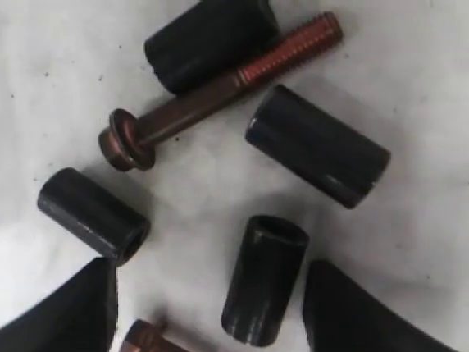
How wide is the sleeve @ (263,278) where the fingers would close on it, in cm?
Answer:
Maybe 1.7 centimeters.
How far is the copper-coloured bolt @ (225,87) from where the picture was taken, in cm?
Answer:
Estimated at 11.3 centimeters.
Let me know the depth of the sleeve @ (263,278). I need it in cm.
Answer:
Estimated at 11.3 centimeters.
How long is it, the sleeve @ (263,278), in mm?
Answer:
It's 38 millimeters long.
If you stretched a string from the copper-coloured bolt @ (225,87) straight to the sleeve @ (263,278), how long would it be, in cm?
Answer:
Approximately 5.4 centimeters.
